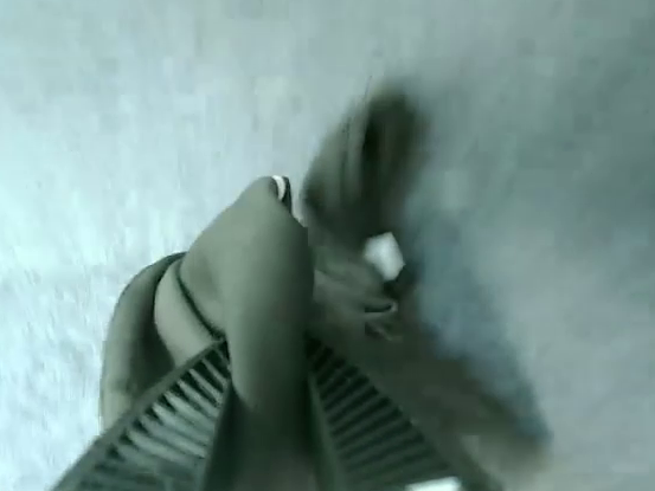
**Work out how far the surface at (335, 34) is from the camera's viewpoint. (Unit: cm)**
In camera coordinates, the surface at (335, 34) has a depth of 22 centimeters.

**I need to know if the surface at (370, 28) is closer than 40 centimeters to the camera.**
yes

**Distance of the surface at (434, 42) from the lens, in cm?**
The surface at (434, 42) appears at a camera distance of 20 centimeters.

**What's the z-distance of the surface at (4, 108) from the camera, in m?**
Seen from the camera, the surface at (4, 108) lies at a depth of 0.31 meters.

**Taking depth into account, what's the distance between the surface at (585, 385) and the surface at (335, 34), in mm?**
Measured in 3D, the distance from the surface at (585, 385) to the surface at (335, 34) is 163 millimeters.

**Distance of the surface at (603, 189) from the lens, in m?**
Along the camera's viewing axis, the surface at (603, 189) is 0.18 meters out.

